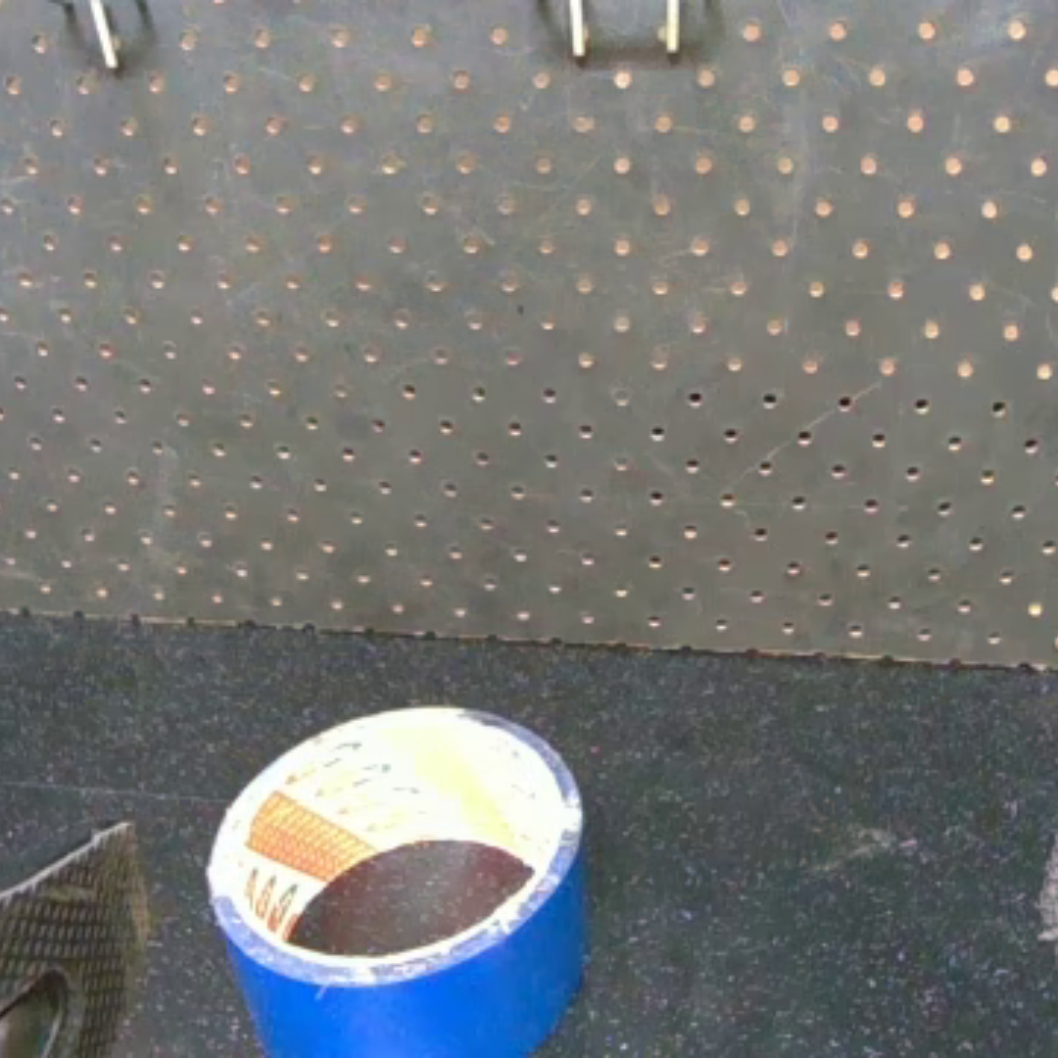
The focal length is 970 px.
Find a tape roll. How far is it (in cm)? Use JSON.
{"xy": [398, 853], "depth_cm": 29.1}
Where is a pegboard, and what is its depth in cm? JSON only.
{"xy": [927, 327], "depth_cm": 31.3}
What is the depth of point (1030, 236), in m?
0.297
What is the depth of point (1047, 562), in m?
0.343
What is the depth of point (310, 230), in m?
0.325
